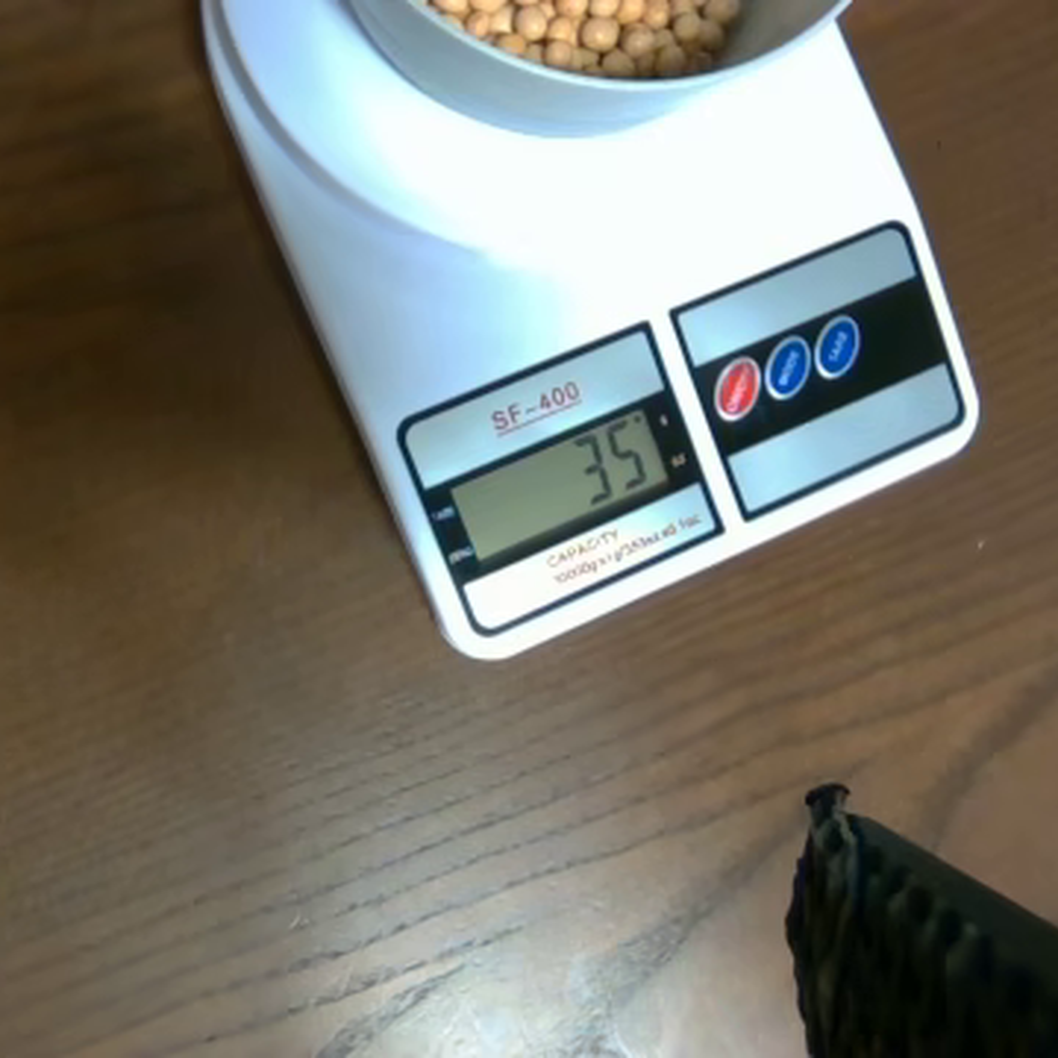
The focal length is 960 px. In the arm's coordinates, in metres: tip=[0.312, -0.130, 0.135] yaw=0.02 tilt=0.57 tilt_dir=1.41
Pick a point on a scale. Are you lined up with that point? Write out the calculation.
Scale: at (633, 310)
Going straight down, the gripper lands at: (316, 724)
Offset right in the picture ≈ 0.073 m
Offset up in the picture ≈ 0.101 m
Picture right, in the arm's axes = (cos(yaw), sin(yaw)) = (cos(0.02), sin(0.02)) = (1.000, 0.020)
Picture up, in the arm's axes = (-sin(yaw), cos(yaw)) = (-0.020, 1.000)
Move = offset right × picture right + offset up × picture up = 0.073 × (1.000, 0.020) + 0.101 × (-0.020, 1.000) = (0.071, 0.102) m
New position = tip + move = (0.312, -0.130) + (0.071, 0.102) = (0.383, -0.028) m
Distance to move = √(0.071² + 0.102²) = 0.124 m
Lined up (within 0.02 m)? 0.124 ≥ 0.02, so no
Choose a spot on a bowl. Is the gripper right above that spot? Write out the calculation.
Bowl: at (542, 101)
Going straight down, the gripper lands at: (316, 724)
Offset right in the picture ≈ 0.035 m
Offset up in the picture ≈ 0.120 m
Picture right, in the arm's axes = (cos(yaw), sin(yaw)) = (cos(0.02), sin(0.02)) = (1.000, 0.020)
Picture up, in the arm's axes = (-sin(yaw), cos(yaw)) = (-0.020, 1.000)
Move = offset right × picture right + offset up × picture up = 0.035 × (1.000, 0.020) + 0.120 × (-0.020, 1.000) = (0.033, 0.121) m
New position = tip + move = (0.312, -0.130) + (0.033, 0.121) = (0.345, -0.009) m
Distance to move = √(0.033² + 0.121²) = 0.125 m
Lined up (within 0.02 m)? 0.125 ≥ 0.02, so no
